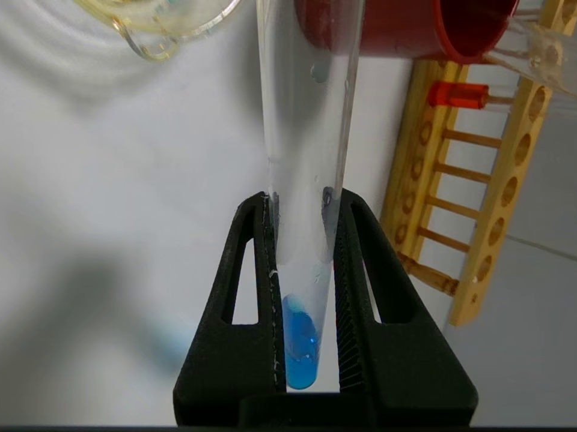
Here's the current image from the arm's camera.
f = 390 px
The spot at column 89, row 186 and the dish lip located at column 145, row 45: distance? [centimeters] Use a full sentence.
The dish lip located at column 145, row 45 lies at a distance from the spot at column 89, row 186 of about 6.7cm.
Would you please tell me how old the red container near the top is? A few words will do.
Can't tell from the photo.
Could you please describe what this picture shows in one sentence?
A black gripper holds a clear tube with blue liquid at its bottom above a pale surface, with a wooden rack, a red container and part of a clear glass dish nearby.
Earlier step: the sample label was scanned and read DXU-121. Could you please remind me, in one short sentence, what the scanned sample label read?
The sample label read DXU-121.
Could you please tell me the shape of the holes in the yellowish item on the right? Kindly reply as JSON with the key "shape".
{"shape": "round"}
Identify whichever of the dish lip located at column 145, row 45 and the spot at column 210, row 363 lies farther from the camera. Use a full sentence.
Between the dish lip located at column 145, row 45 and the spot at column 210, row 363, the more distant from the lens is the dish lip located at column 145, row 45.
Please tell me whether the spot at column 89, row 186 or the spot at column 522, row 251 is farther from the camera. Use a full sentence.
Of the spot at column 89, row 186 and the spot at column 522, row 251, the one with the larger depth is the spot at column 522, row 251.
